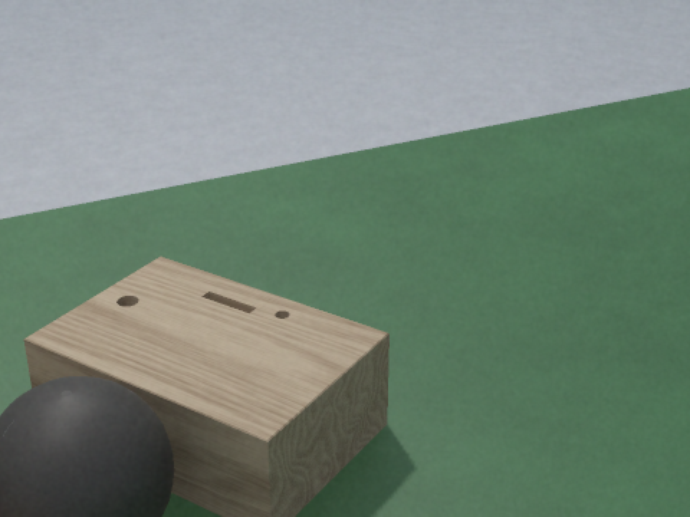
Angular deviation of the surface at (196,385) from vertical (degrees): 90
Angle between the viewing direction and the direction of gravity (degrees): 62
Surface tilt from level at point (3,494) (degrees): 70
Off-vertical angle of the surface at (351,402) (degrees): 0
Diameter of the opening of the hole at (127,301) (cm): 0.9
